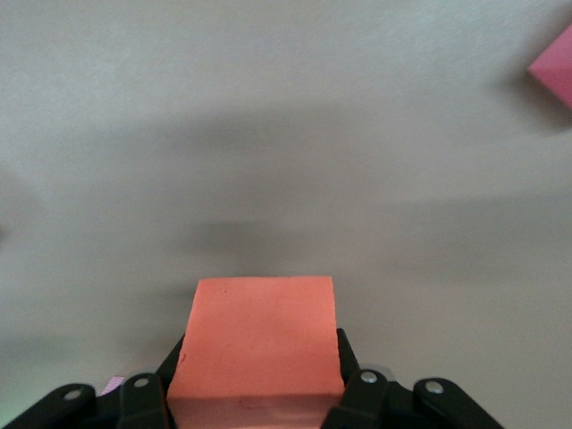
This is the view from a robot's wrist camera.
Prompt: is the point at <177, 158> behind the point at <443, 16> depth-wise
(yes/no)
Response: yes

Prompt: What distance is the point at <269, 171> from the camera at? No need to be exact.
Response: 29 cm

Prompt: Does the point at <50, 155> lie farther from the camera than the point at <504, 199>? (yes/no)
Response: yes

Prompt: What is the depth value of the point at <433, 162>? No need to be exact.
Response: 27 cm

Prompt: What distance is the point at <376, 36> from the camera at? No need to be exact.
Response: 24 cm

